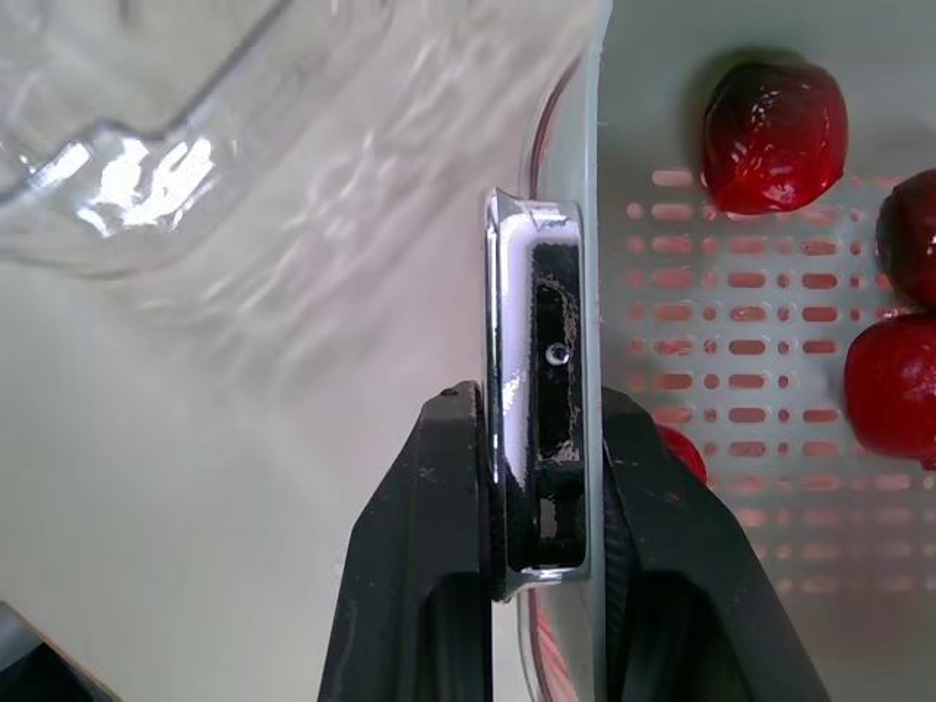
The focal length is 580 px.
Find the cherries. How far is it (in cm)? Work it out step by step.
Pixel: (775, 116)
Opposite edges: (774, 63), (774, 212)
Size in pixels = 212 - 63 = 149 px
Real size: about 3.2 cm
Distance = focal length * real size / size in pixels = 580 * 3.2 / 149 = 12.5 cm
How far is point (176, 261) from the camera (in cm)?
17.0
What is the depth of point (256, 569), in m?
0.167
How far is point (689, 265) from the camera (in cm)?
14.3
